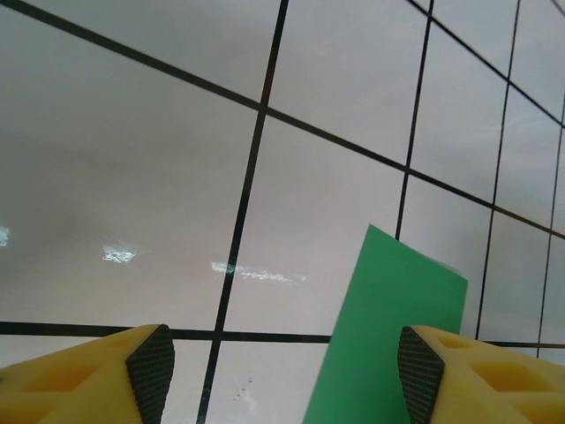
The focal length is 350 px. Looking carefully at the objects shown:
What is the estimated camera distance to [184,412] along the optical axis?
5.45 inches

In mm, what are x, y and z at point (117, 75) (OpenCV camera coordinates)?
(-59, -50, 125)

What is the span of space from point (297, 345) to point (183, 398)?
0.056 m

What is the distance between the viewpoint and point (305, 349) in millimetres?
170

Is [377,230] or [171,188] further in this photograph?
[377,230]

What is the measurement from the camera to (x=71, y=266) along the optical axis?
11.8cm

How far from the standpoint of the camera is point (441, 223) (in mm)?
225

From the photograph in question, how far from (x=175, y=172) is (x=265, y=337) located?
83mm

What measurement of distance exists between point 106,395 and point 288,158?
0.121 metres

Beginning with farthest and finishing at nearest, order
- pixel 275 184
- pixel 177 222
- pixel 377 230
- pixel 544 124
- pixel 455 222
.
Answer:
pixel 544 124 > pixel 455 222 > pixel 377 230 > pixel 275 184 > pixel 177 222

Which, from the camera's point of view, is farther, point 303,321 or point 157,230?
point 303,321

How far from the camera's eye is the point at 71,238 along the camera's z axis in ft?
0.387

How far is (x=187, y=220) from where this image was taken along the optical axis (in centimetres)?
13.9

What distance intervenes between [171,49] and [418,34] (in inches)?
6.11

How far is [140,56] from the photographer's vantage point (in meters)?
0.129

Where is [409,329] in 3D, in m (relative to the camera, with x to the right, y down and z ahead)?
(0.033, 0.030, 0.090)

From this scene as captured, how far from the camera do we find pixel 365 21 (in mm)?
188

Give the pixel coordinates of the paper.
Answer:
[395,335]
